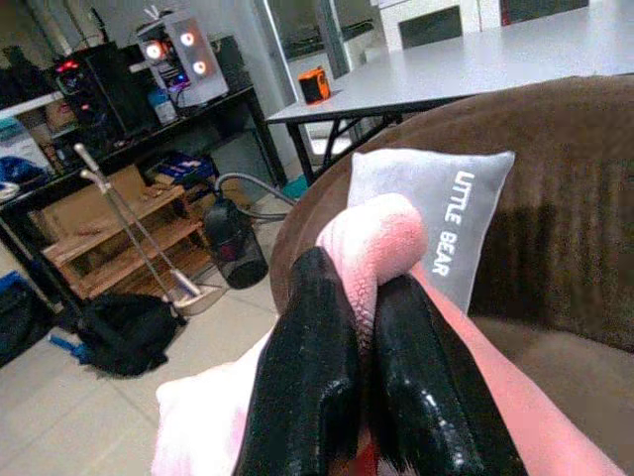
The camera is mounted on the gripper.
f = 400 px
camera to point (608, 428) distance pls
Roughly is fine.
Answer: 0.51 m.
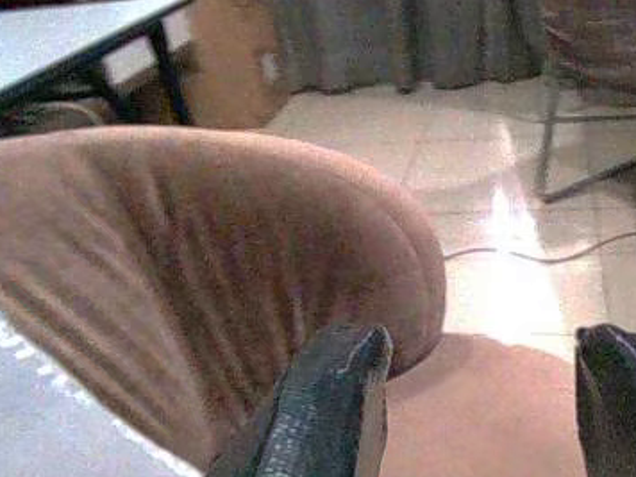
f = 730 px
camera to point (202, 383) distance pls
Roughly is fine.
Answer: 0.74 m.
